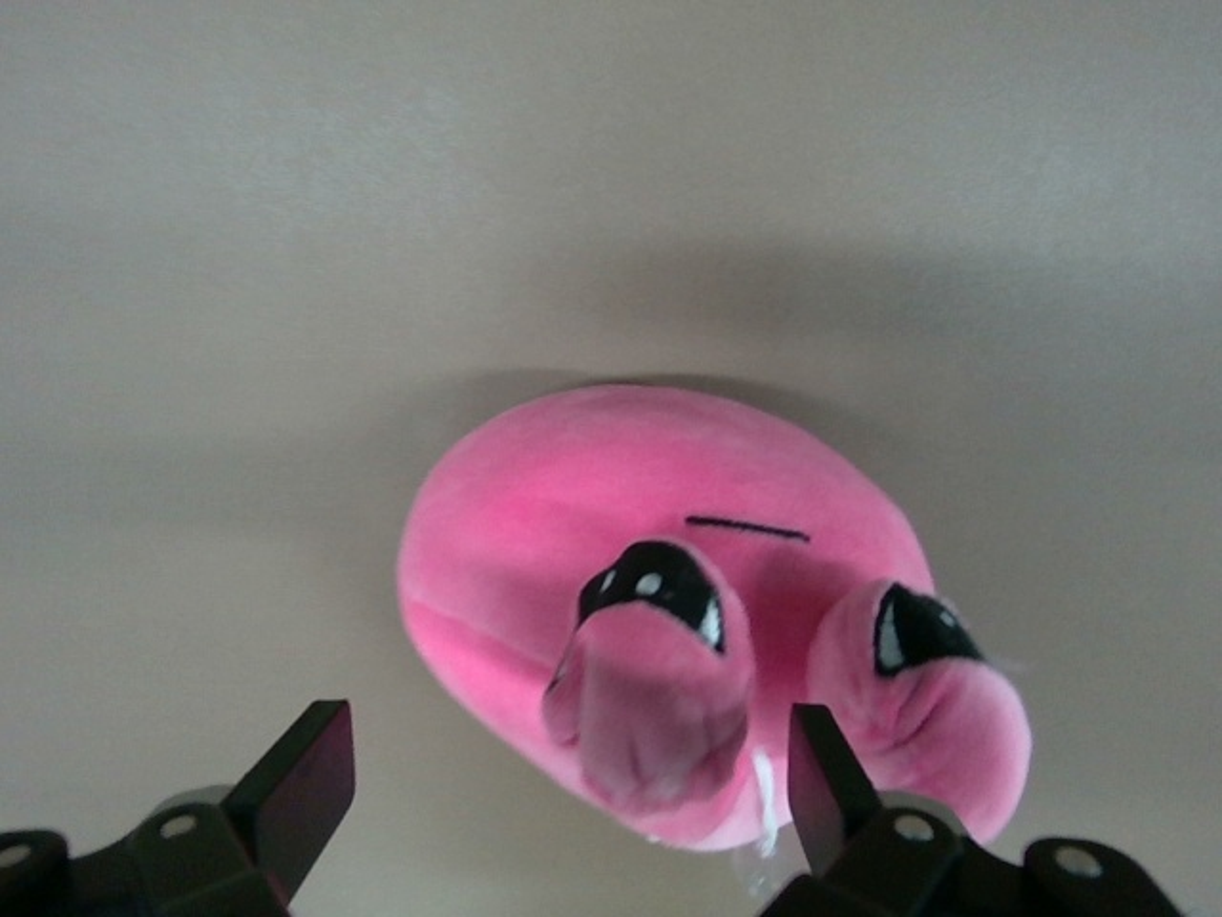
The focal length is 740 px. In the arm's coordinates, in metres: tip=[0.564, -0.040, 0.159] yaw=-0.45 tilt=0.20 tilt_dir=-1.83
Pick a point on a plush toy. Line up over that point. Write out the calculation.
Plush toy: at (642, 568)
Going straight down, the gripper lands at: (571, 705)
Error right in the picture ≈ 0.020 m
Error up in the picture ≈ 0.028 m
Picture right, in the arm's axes = (cos(yaw), sin(yaw)) = (cos(-0.45), sin(-0.45)) = (0.900, -0.435)
Picture up, in the arm's axes = (-sin(yaw), cos(yaw)) = (0.435, 0.900)
Move = error right × picture right + error up × picture up = 0.020 × (0.900, -0.435) + 0.028 × (0.435, 0.900) = (0.030, 0.017) m
Target = tip + move = (0.564, -0.040) + (0.030, 0.017) = (0.594, -0.023) m
Length of the move = √(0.030² + 0.017²) = 0.034 m
Already lined up (within 0.02 m)? 0.034 ≥ 0.02, so no
